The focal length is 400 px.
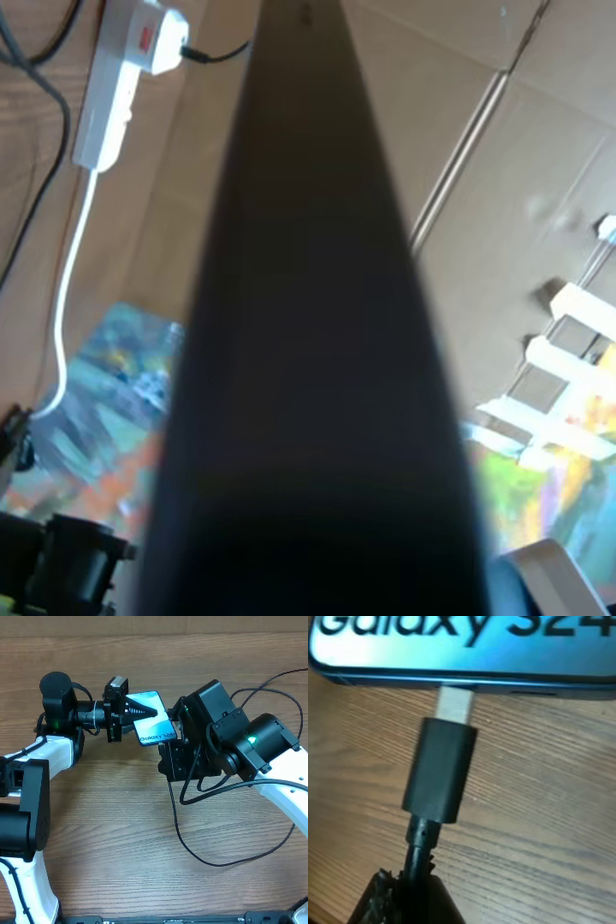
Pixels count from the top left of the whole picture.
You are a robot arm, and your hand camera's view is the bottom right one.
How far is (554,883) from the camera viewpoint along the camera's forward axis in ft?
1.030

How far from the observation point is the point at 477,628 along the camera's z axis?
81 millimetres

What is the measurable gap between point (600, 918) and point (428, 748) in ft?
0.875

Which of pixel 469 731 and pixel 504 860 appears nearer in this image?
pixel 469 731

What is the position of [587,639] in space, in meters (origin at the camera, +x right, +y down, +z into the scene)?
(0.023, -0.024, 0.075)

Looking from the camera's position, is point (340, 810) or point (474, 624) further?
point (340, 810)

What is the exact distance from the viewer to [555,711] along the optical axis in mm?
292

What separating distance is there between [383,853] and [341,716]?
137 millimetres

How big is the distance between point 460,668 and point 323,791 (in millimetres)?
348

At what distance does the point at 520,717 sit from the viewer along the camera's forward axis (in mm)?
302

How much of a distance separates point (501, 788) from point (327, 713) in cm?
18.7

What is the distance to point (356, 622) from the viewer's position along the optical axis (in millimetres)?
88

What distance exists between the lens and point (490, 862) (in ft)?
1.090

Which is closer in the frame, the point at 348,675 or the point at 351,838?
the point at 348,675

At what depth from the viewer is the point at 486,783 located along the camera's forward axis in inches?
12.68

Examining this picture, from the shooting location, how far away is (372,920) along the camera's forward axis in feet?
0.223

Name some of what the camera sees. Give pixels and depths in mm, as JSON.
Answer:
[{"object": "connector", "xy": [440, 768], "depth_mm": 86}]

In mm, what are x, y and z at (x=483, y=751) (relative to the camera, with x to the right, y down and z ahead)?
(15, -15, 319)
